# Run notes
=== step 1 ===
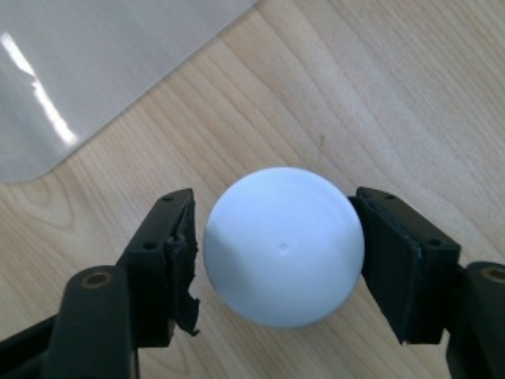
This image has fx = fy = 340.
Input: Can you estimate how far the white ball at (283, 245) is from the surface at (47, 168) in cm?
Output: About 11.0 cm
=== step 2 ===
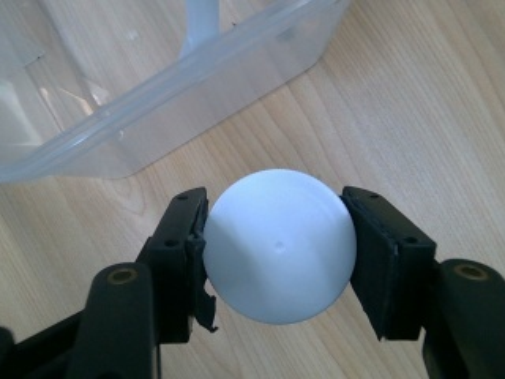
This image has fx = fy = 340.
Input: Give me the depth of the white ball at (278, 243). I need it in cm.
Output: About 8.8 cm
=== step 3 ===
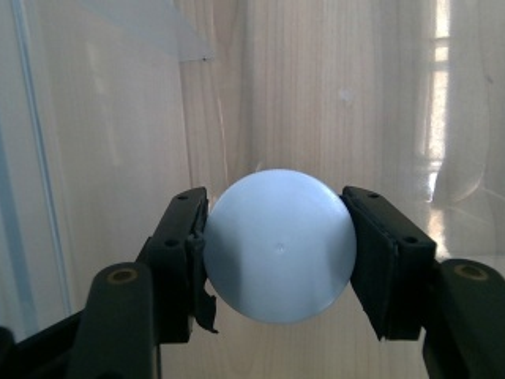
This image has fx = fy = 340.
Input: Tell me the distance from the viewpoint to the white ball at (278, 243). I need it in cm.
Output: About 8.7 cm
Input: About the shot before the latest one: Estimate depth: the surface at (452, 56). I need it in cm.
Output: About 21.1 cm
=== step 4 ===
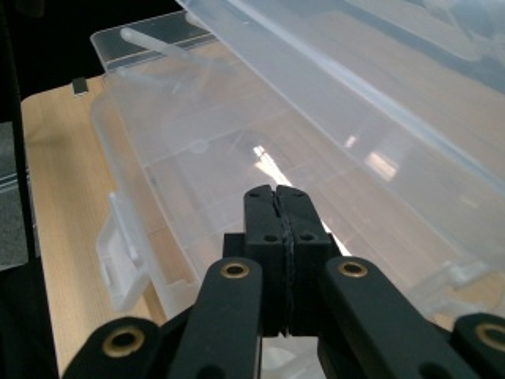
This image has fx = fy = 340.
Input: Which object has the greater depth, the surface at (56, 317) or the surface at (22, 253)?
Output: The surface at (22, 253)
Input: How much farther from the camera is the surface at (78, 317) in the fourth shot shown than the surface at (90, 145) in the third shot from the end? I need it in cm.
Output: 17.2 cm
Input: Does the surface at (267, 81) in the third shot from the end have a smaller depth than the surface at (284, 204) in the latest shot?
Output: No
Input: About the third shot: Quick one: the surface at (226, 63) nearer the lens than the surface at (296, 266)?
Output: No
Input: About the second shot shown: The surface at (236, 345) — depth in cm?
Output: About 20.5 cm
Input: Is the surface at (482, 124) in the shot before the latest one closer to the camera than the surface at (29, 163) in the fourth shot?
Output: Yes
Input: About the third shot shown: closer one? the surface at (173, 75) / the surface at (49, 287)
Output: The surface at (173, 75)
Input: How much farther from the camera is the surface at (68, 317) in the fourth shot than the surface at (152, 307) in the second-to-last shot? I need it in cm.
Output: 22.1 cm
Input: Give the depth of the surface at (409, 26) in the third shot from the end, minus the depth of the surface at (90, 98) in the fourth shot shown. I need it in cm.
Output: -29.5 cm
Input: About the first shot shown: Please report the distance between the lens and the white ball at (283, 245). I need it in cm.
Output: About 8.3 cm
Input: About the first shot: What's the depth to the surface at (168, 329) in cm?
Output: About 7.3 cm
